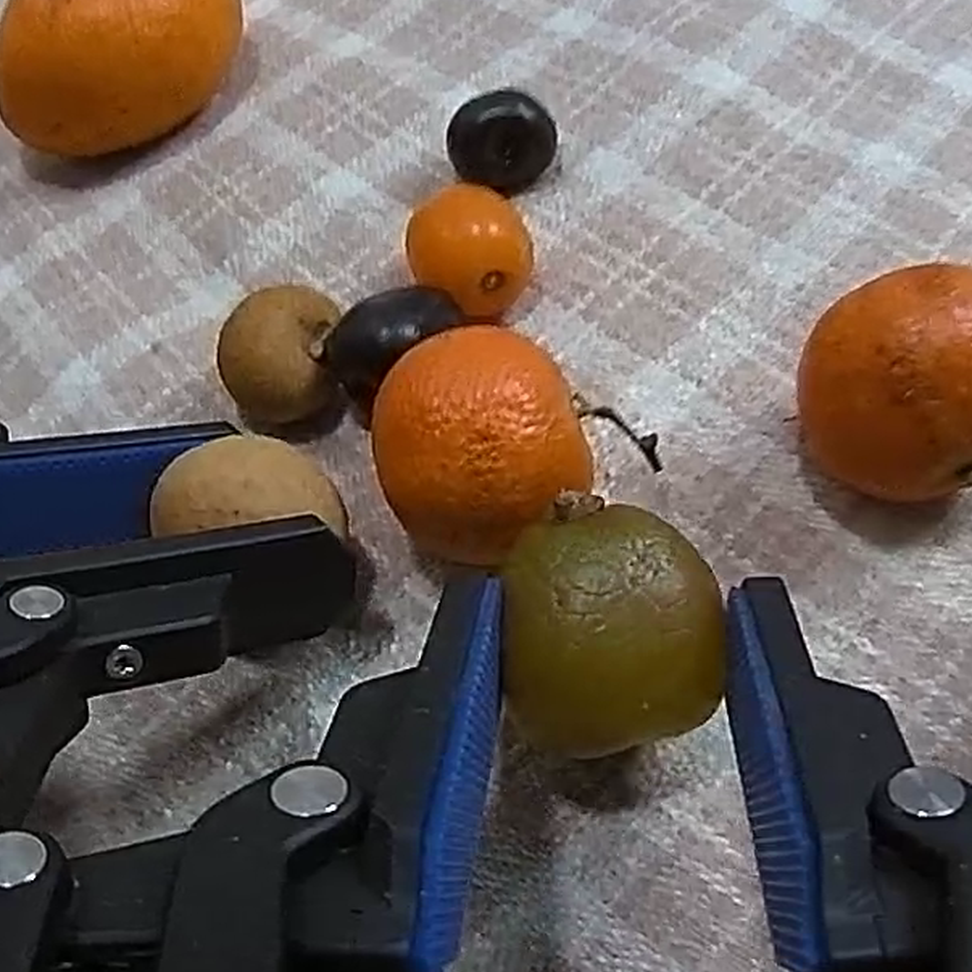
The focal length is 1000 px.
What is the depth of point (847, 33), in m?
0.239
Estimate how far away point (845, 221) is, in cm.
20.0
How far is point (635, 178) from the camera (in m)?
0.215
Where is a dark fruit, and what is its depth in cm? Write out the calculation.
Pixel: (502, 137)
Edges: (464, 104), (539, 178)
Span in pixels = sqrt((539 - 464)**2 + (178 - 104)**2) = 105 px
True span ~ 2.3 cm
Depth = focal length * true span / span in pixels = 1000 * 2.3 / 105 = 21.9 cm
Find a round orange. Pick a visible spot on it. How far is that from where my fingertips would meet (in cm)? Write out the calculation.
Where the fingertips would meet: pixel (609, 627), depth ~ 12.9 cm
Round orange: pixel (914, 386), depth ~ 13.7 cm
Ahead = object depth - fingertip depth = 13.7 - 12.9 = 0.8 cm
Right of the fingertips ~ 4.4 cm
Down from the fingertips ~ -3.2 cm
Distance = sqrt(ahead**2 + right**2 + down**2) = sqrt(0.8**2 + 4.4**2 + (-3.2)**2) = 5.5 cm
